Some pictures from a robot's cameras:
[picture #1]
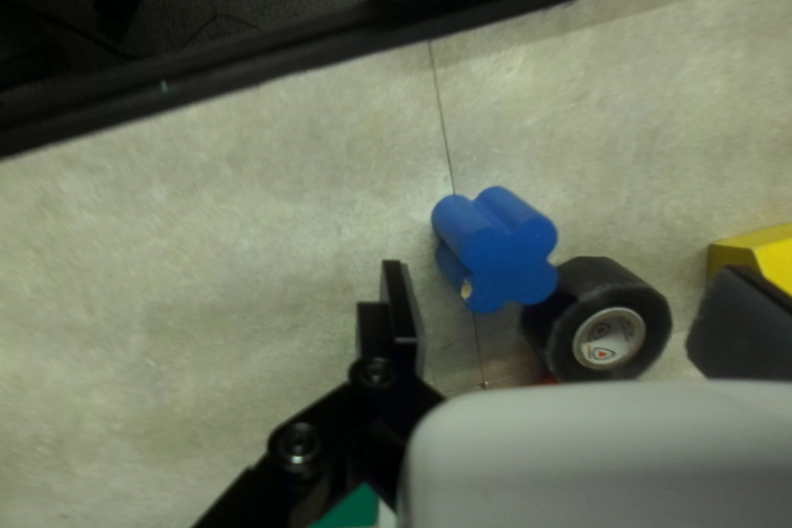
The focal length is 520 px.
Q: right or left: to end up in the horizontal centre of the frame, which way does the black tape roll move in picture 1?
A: Left.
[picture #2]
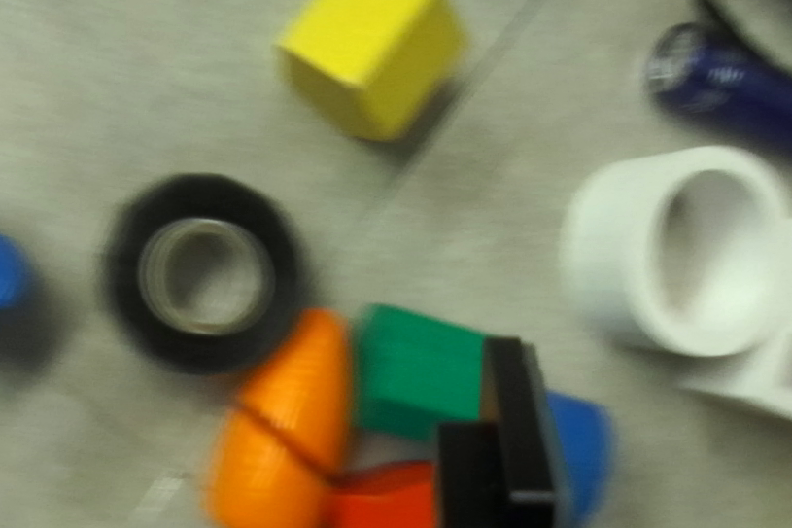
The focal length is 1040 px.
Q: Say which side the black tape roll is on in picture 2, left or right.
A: Left.
